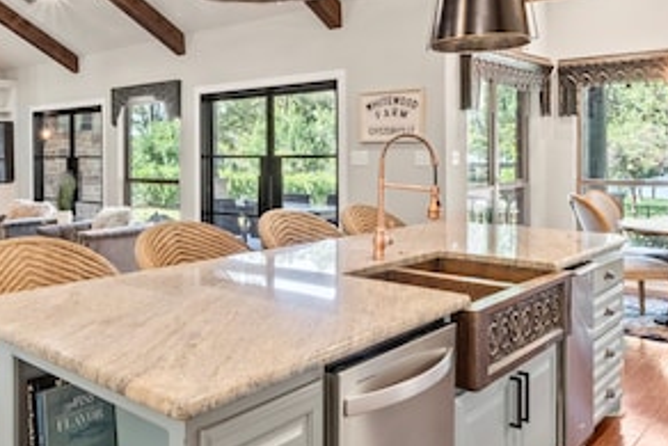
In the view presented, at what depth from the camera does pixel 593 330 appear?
10.4 feet

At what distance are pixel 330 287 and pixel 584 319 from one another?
1368 millimetres

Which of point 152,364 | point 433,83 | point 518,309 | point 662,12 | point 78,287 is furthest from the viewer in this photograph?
point 662,12

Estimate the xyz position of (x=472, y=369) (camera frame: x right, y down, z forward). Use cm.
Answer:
(36, 40, 202)

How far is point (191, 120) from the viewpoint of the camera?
24.7ft

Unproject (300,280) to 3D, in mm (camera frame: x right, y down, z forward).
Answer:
(-121, 176, 2154)

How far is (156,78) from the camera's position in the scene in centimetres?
777

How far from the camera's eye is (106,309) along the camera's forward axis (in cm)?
165

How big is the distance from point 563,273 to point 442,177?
3.27m

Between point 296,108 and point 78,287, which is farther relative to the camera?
point 296,108

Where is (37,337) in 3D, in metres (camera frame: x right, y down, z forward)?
(-0.66, 0.26, 1.40)

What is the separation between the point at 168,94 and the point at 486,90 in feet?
11.8

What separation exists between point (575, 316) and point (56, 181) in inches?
326

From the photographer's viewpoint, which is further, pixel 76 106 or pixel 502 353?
pixel 76 106

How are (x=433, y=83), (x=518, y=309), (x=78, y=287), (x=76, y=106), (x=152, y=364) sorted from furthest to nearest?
1. (x=76, y=106)
2. (x=433, y=83)
3. (x=518, y=309)
4. (x=78, y=287)
5. (x=152, y=364)

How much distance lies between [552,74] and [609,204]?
228 centimetres

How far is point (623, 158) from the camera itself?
7621 millimetres

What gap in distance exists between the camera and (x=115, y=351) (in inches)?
52.6

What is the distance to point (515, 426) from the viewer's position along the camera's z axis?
244 centimetres

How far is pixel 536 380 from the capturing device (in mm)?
2575

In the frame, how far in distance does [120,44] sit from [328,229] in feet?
18.2

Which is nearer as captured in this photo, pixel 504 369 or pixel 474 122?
pixel 504 369

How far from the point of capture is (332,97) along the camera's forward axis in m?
6.61
